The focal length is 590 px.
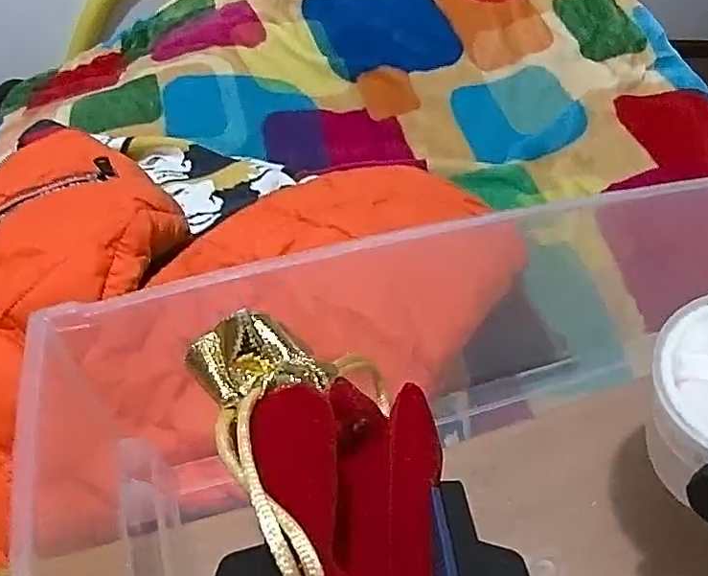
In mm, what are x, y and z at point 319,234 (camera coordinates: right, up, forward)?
(-16, 25, 276)

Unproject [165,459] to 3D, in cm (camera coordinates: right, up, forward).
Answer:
(-6.4, -5.6, 18.4)

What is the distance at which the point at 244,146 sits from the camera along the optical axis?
553 mm

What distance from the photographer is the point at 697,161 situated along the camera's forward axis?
0.486 m

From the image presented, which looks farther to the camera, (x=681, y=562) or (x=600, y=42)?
(x=600, y=42)

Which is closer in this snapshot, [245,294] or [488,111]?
[245,294]

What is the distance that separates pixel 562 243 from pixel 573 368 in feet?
0.190

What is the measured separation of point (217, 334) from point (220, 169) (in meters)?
0.338

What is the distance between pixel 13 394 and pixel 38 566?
157mm

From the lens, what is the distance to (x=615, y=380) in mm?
206

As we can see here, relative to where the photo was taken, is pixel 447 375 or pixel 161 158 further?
pixel 161 158

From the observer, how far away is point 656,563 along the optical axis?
15.3 centimetres

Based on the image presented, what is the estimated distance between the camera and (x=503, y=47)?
601mm

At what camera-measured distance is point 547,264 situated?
18.0 cm

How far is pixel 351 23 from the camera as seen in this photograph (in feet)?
2.071

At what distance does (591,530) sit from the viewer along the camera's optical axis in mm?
164

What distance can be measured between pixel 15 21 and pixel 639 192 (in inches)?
60.78

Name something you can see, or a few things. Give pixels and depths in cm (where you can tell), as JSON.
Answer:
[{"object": "orange puffer jacket", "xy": [13, 347]}, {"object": "patchwork blanket", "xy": [473, 58], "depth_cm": 60.6}]
